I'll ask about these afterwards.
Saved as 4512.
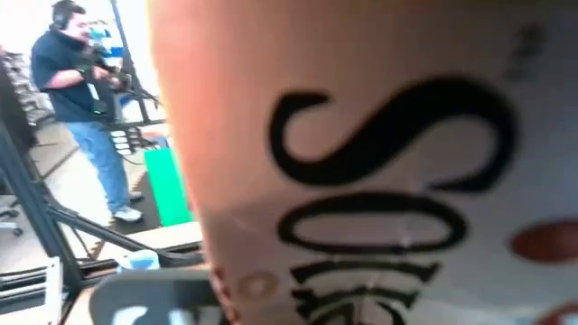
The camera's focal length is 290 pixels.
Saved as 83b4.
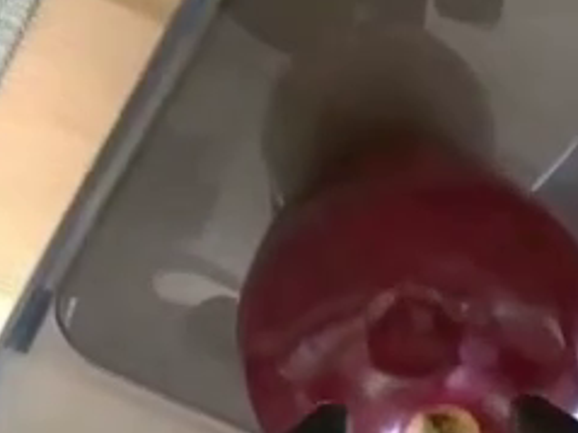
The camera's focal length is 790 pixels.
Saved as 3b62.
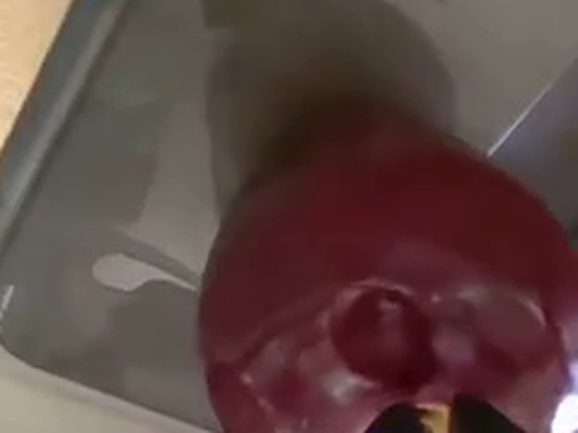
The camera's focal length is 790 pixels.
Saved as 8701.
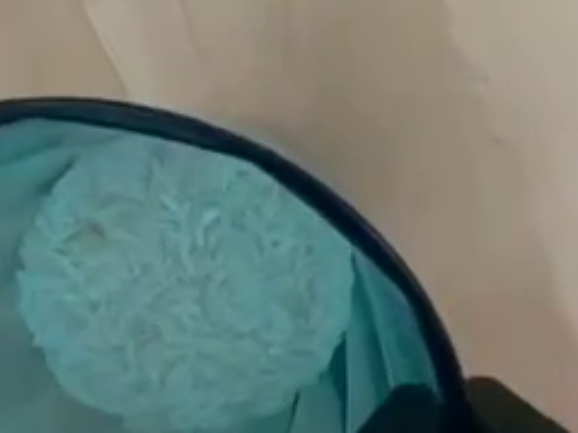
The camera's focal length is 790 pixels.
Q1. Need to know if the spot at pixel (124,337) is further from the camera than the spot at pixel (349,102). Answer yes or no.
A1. No

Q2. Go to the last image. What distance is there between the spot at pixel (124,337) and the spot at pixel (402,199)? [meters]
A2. ~0.141 metres

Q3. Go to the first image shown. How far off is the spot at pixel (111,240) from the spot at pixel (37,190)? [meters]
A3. ~0.195 metres

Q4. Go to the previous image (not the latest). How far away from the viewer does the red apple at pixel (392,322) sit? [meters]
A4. ~0.116 metres

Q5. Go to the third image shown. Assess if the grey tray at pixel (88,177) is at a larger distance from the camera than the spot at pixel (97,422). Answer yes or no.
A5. No

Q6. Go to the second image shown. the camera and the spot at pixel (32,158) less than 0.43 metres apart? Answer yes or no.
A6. Yes

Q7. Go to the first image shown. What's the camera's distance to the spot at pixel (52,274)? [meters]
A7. ~0.664 metres

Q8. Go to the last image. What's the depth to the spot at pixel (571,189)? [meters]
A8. ~0.238 metres

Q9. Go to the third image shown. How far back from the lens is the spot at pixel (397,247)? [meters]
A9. ~0.120 metres

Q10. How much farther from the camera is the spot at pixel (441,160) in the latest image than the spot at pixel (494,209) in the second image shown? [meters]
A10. 0.101 metres

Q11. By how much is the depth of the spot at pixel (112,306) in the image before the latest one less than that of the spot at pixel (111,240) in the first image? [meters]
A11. 0.507 metres

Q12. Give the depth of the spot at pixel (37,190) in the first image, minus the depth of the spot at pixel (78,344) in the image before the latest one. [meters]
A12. 0.399 metres

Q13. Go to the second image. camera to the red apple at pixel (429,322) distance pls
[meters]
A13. ~0.125 metres

